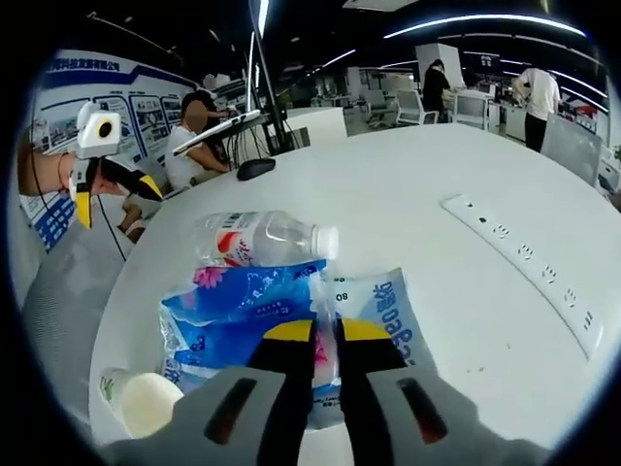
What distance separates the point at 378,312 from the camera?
0.13 metres

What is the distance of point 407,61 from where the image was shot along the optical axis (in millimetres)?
3847

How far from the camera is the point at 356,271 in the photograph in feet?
0.61

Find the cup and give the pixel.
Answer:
(140,400)

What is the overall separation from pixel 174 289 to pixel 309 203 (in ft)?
0.76

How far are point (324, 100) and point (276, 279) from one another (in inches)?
224.96

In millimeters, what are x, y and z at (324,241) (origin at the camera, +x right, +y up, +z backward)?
(3, -13, -171)

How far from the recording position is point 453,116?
74.37 inches

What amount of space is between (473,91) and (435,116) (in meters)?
0.78

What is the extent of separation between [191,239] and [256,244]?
199 millimetres

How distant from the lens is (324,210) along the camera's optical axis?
0.28 meters

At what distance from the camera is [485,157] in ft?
1.14

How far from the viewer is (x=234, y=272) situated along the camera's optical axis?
0.546 feet

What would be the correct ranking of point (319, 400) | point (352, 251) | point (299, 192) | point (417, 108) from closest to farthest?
point (319, 400), point (352, 251), point (299, 192), point (417, 108)

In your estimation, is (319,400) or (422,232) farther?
(422,232)

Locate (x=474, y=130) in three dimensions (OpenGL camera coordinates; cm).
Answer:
(60.1, 37.3, -56.8)

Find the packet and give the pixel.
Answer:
(243,310)

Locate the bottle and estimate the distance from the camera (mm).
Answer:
(262, 238), 174 mm

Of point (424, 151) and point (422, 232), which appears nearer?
point (422, 232)

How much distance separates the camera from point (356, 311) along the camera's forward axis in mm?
141
